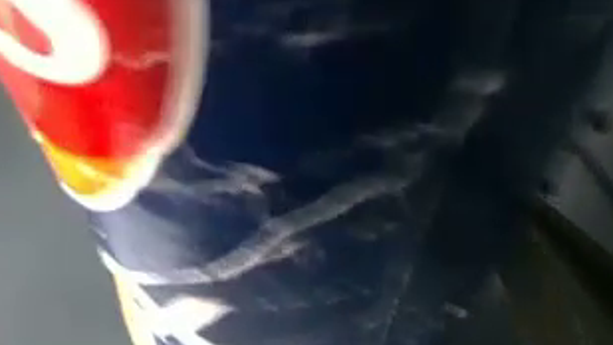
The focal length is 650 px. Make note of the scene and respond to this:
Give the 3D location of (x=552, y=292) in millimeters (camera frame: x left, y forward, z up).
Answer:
(-36, 105, -18)

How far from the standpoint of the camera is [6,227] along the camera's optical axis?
217mm

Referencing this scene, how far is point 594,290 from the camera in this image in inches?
3.84

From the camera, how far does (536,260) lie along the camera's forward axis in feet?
0.36

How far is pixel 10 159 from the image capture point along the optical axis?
234 mm

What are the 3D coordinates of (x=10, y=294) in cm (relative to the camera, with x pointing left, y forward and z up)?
(9.8, 20.2, -4.0)

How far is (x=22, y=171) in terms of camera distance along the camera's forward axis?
23.1 cm

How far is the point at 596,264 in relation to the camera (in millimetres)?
102

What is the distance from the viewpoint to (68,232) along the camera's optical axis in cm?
21.8

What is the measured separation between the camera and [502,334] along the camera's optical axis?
8.02 inches

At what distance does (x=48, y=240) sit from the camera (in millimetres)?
215
